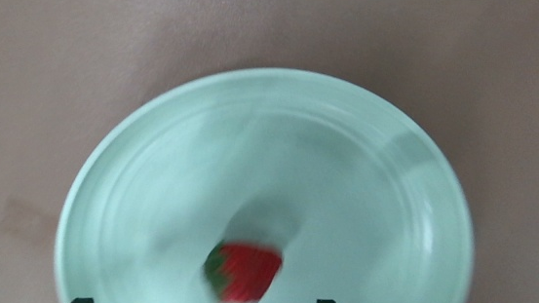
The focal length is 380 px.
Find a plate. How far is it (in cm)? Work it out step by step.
Location: (292, 160)
Edges: (57, 231), (471, 231)
Span in the image = 471 - 57 = 414 px
Real span ~ 19.1 cm
Distance from the camera = focal length * real span / span in the image = 380 * 19.1 / 414 = 17.5 cm
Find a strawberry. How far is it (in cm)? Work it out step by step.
Location: (241, 270)
Edges: (205, 273), (276, 273)
Span in the image = 276 - 205 = 71 px
Real span ~ 3.5 cm
Distance from the camera = focal length * real span / span in the image = 380 * 3.5 / 71 = 18.7 cm
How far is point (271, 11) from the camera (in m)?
0.17
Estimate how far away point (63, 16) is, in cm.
17.4
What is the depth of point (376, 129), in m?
0.17
